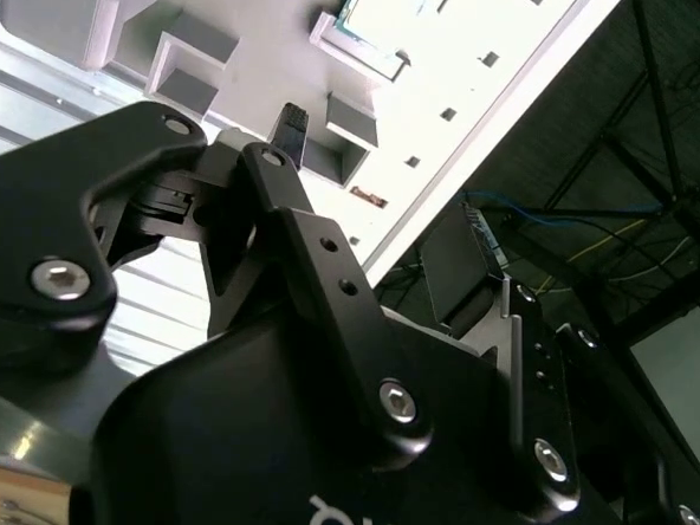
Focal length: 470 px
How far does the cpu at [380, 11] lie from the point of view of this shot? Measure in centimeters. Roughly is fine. Approx. 24 cm
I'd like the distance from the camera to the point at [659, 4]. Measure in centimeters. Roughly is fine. Approx. 101 cm
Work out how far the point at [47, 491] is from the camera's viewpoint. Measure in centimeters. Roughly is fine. Approx. 90 cm
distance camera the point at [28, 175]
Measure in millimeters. Approx. 71 mm
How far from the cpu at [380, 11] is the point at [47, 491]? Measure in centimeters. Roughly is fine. Approx. 107 cm
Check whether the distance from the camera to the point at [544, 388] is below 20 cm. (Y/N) Y
